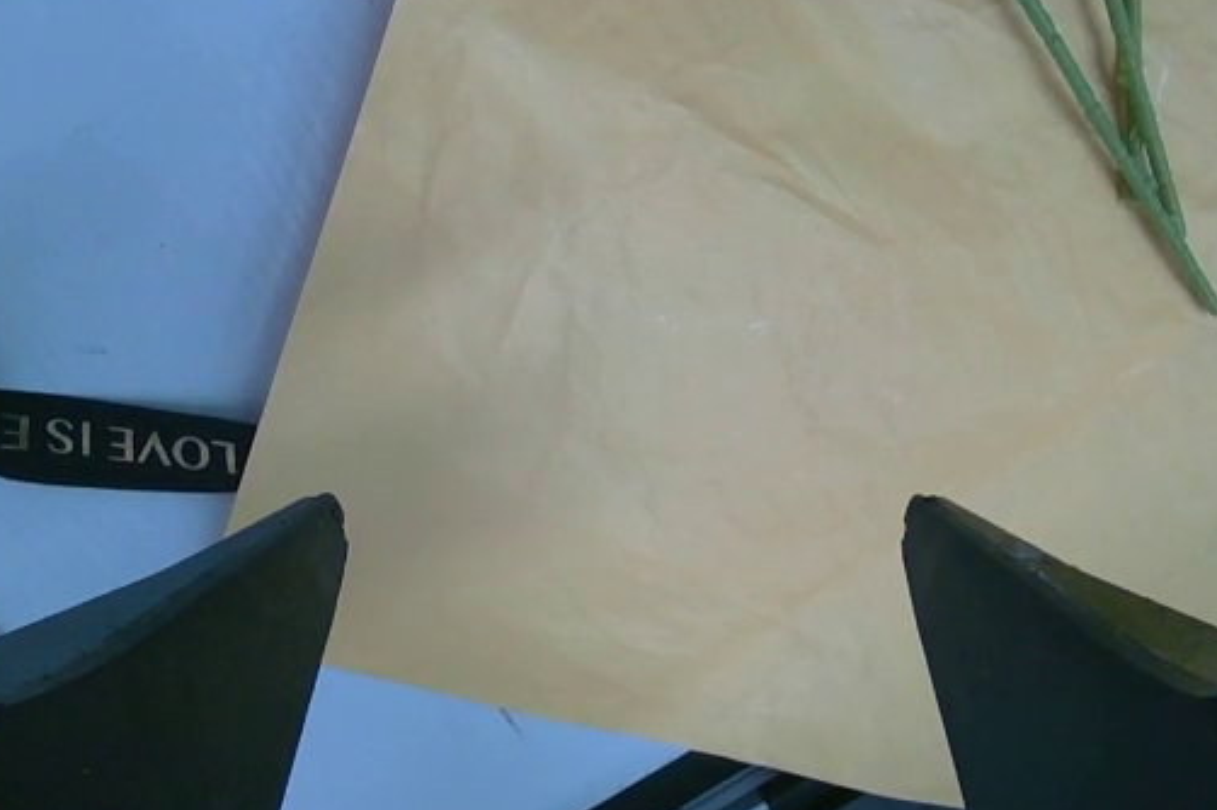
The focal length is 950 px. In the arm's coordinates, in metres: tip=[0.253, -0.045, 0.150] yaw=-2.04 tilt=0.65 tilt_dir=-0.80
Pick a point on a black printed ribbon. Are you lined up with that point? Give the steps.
Black printed ribbon: at (52, 440)
Where the gripper would land if it went straight down: (514, 347)
Gap right in the image ≈ -0.125 m
Gap up in the image ≈ -0.019 m
Image right, in the arm's axes = (cos(yaw), sin(yaw)) = (cos(-2.04), sin(-2.04)) = (-0.452, -0.892)
Image up, in the arm's axes = (-sin(yaw), cos(yaw)) = (0.892, -0.452)
Move = gap right × image right + gap up × image up = -0.125 × (-0.452, -0.892) + (-0.019) × (0.892, -0.452) = (0.040, 0.120) m
New position = tip + move = (0.253, -0.045) + (0.040, 0.120) = (0.293, 0.075) m
Length of the move = √(0.040² + 0.120²) = 0.126 m
Lined up (within 0.02 m)? 0.126 ≥ 0.02, so no
